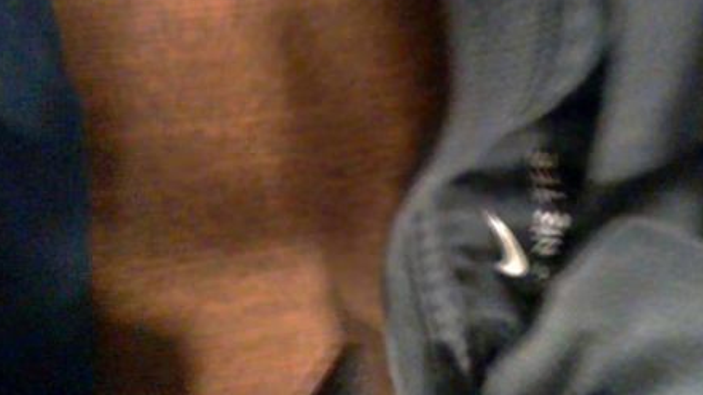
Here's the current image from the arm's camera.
required lateral move for the grey garment at (702,352) = right
axial distance tip to the grey garment at (702,352) (centimeters) = 2.2
